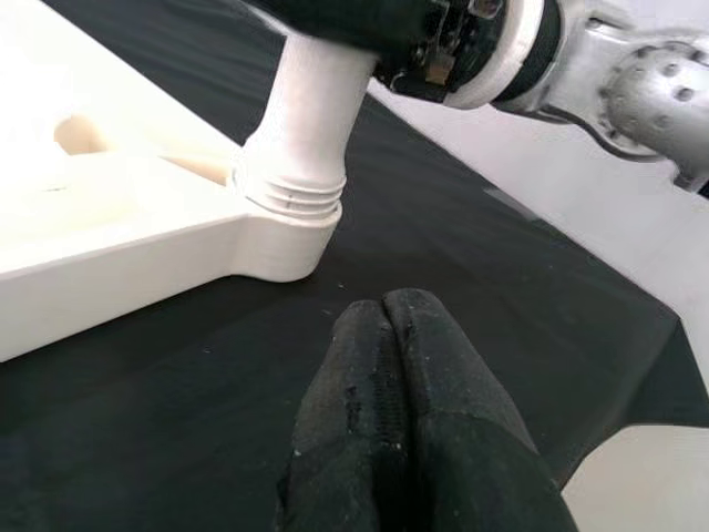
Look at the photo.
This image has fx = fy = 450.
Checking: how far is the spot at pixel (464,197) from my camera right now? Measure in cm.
53.0
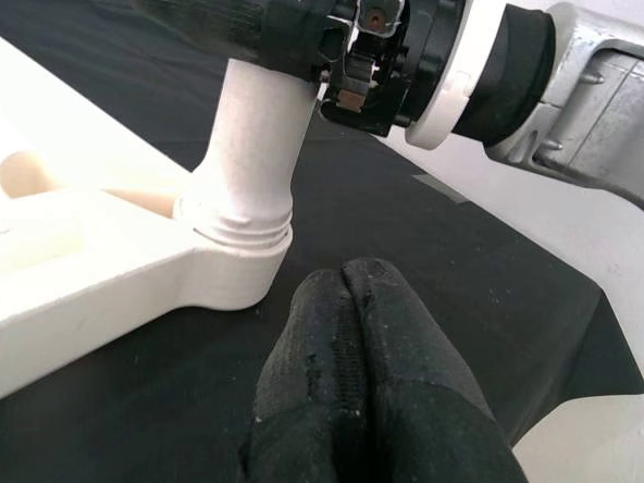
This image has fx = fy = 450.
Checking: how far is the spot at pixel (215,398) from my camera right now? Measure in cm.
21.8
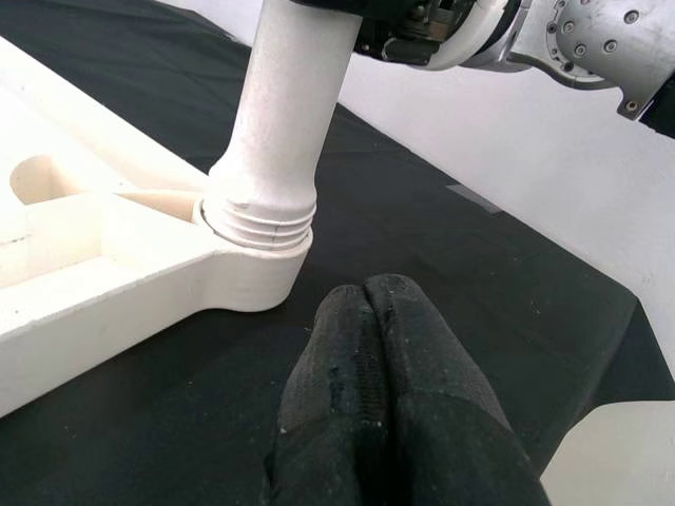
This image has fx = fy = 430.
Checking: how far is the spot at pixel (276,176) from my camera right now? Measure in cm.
21.1
